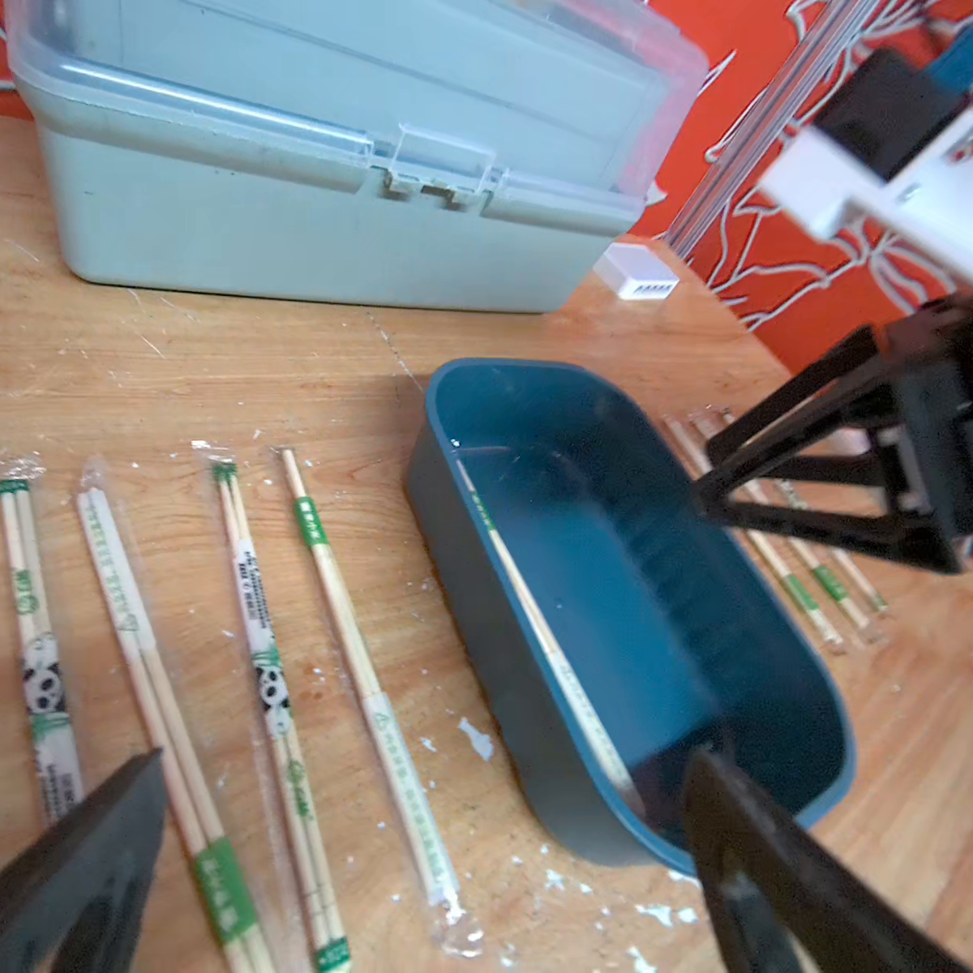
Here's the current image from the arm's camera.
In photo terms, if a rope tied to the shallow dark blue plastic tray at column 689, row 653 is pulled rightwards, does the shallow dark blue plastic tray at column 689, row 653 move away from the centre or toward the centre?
Away from the centre.
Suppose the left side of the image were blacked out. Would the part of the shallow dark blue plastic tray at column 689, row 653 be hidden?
No.
